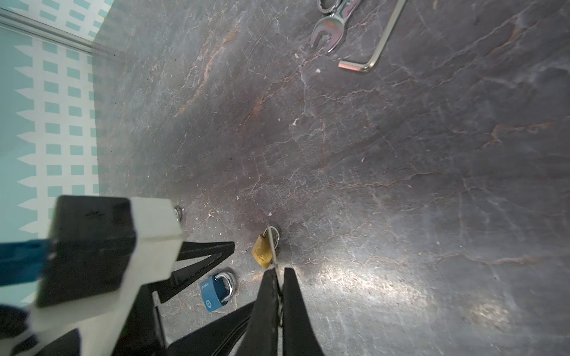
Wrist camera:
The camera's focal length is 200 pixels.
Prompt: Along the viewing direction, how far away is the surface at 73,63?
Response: 0.662 m.

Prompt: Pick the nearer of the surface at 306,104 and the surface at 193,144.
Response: The surface at 306,104.

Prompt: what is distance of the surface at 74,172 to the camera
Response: 0.641 m.

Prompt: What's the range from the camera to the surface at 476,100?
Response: 0.121 m.

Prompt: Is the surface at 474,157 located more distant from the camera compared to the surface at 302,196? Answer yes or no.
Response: No.

